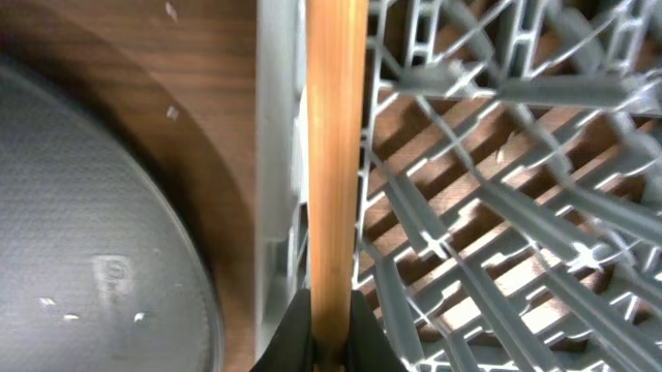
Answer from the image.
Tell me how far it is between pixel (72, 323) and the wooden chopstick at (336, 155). about 27.2 cm
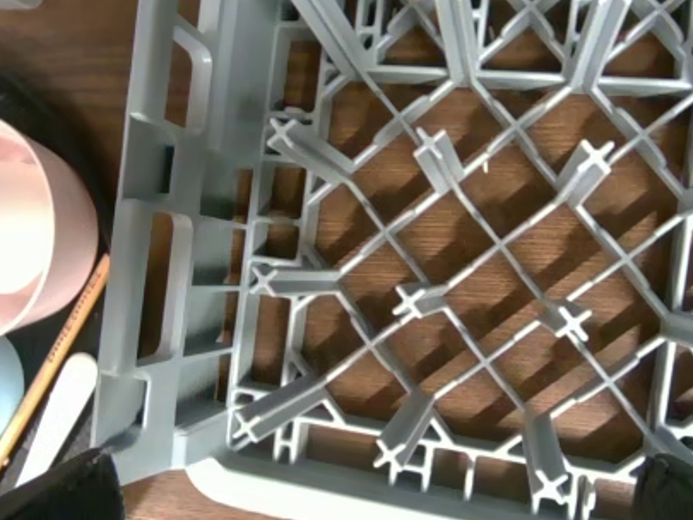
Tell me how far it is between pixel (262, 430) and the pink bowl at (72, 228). about 16.6 cm
